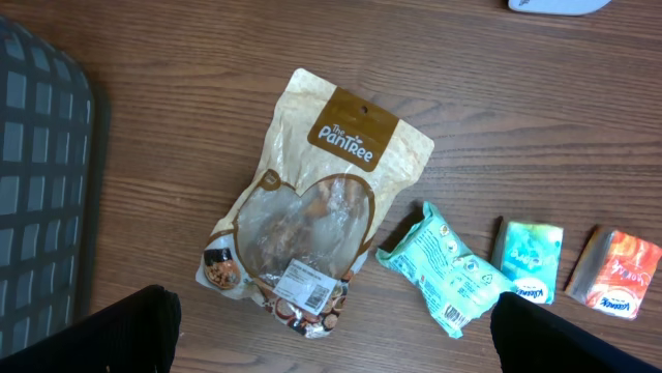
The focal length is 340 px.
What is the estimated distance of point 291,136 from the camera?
0.317 meters

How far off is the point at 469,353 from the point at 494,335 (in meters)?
0.289

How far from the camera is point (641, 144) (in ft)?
1.078

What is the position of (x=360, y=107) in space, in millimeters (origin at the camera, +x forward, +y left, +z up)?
(321, -27, 76)

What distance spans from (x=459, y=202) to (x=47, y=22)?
0.463m

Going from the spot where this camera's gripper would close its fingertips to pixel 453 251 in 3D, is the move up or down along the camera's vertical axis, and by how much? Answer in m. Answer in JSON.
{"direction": "down", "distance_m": 0.025}

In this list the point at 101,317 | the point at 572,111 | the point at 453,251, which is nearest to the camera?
the point at 101,317

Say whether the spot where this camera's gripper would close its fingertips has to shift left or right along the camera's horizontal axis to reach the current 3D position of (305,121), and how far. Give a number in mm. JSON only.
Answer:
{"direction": "left", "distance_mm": 24}

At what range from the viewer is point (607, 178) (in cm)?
33.0

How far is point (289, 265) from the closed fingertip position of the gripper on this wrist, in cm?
21.6

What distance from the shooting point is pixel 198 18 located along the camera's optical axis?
34.0cm

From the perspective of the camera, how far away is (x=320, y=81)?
0.327m

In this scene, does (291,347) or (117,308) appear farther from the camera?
(291,347)

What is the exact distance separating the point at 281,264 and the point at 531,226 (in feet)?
0.757

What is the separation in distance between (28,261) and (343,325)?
27.1 cm

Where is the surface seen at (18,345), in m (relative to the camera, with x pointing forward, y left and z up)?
(0.254, 0.239, -0.120)

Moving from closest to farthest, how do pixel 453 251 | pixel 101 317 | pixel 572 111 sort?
1. pixel 101 317
2. pixel 453 251
3. pixel 572 111

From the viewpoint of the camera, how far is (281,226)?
1.025 ft

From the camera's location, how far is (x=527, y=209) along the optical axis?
1.094 feet

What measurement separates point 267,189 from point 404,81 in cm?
17.2

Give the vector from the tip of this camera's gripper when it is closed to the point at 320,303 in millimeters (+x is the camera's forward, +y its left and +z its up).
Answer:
(218, 10, -74)

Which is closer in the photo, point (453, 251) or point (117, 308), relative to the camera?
point (117, 308)

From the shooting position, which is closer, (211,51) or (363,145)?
(363,145)

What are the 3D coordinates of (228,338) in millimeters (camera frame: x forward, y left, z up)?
(347, 108, -157)

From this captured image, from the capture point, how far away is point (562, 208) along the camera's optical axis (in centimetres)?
33.2

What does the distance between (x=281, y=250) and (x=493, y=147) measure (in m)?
0.230

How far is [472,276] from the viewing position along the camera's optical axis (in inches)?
12.16
